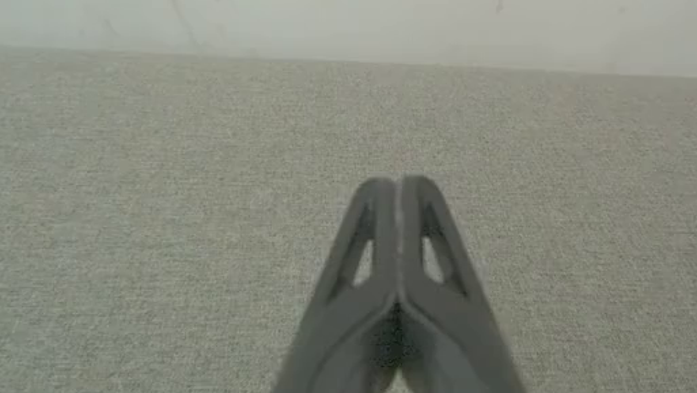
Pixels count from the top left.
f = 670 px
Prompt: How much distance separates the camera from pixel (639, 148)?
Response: Around 13.4 inches.

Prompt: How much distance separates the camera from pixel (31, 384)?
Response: Around 9.1 inches.

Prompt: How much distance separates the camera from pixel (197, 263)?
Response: Around 10.6 inches.

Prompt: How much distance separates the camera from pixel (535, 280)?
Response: Around 10.3 inches.

